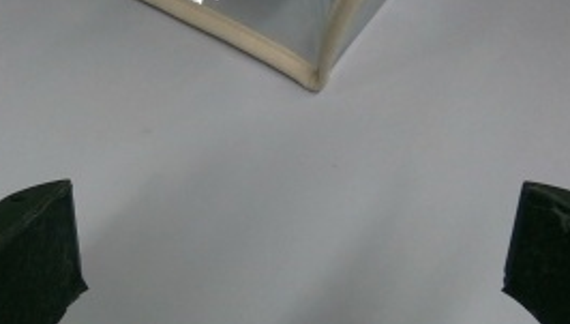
What distance separates the spot at [82, 151] from the camera? A rough figure will do. Use a full sentence.
In camera coordinates, the spot at [82, 151] has a depth of 19 cm.
How far back from the spot at [215, 204] is the spot at [403, 82] along the optical axis? A rough figure will do. Use a full sentence.
Relative to the camera, the spot at [403, 82] is deeper than the spot at [215, 204] by 4 cm.
Check which of the spot at [26, 260] and the spot at [496, 237] is farther from the camera. Use a full sentence.
Of the spot at [26, 260] and the spot at [496, 237], the more remote from the camera is the spot at [496, 237].
Need depth of the spot at [97, 46] from the camera. A rough figure will do. Use a full sentence.
The camera sees the spot at [97, 46] at a depth of 22 cm.
How far from the camera would you say the spot at [421, 159] is? A rough figure will do. Use a full sentence.
The spot at [421, 159] lies at roughly 20 cm from the camera.
How far do you reckon the spot at [403, 82] is from the spot at [97, 46]? A rough figure will do. Use a full sentence.
The spot at [97, 46] lies at a distance from the spot at [403, 82] of about 15 cm.
Please determine how far apart the spot at [215, 204] and the spot at [496, 237] are. A rough figure will do. Use a full sentence.
The actual distance between the spot at [215, 204] and the spot at [496, 237] is close to 11 cm.
